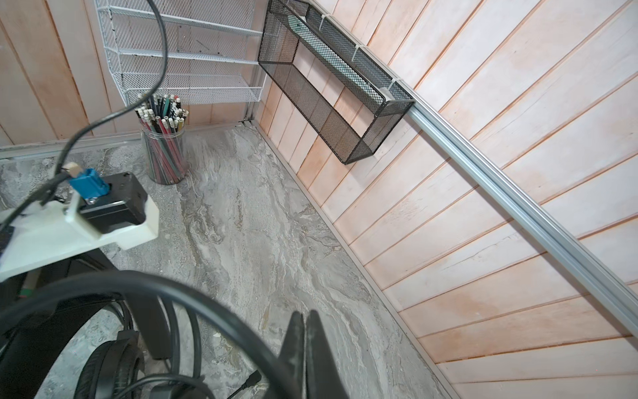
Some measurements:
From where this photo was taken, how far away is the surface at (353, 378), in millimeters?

461 mm

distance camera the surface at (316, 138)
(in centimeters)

66.4 cm

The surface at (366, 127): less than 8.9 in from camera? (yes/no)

No

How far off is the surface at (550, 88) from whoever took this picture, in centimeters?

32.6 cm

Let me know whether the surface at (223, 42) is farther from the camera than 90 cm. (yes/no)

No

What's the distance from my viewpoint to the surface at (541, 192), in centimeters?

36.0 cm

